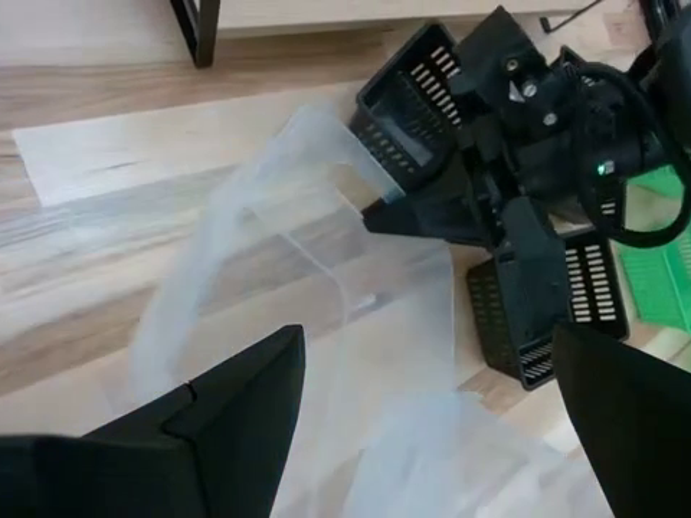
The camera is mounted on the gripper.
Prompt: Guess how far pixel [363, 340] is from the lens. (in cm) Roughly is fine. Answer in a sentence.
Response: Along the camera's viewing axis, pixel [363, 340] is 35 cm out.

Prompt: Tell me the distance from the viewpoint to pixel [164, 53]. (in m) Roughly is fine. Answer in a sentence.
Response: Measured from the camera, pixel [164, 53] is 0.31 m away.

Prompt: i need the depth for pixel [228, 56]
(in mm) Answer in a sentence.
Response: The z-distance from the camera to pixel [228, 56] is 329 mm.

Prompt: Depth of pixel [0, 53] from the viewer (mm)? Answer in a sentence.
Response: The camera is separated from pixel [0, 53] by 270 mm.

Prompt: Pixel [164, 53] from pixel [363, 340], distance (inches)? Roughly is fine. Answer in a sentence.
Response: Going straight from pixel [164, 53] to pixel [363, 340] covers 9 in.

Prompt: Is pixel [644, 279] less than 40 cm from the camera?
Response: No

